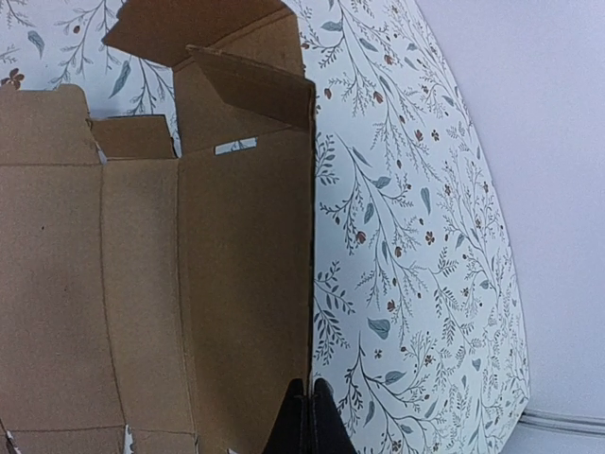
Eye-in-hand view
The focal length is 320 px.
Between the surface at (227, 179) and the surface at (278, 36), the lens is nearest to the surface at (278, 36).
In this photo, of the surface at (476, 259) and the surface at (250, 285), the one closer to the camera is the surface at (250, 285).
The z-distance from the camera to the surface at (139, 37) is 120 millimeters.
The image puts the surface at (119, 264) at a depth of 169 millimeters.
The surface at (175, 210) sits 187 millimeters from the camera.
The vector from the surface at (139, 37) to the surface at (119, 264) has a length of 125 millimeters.
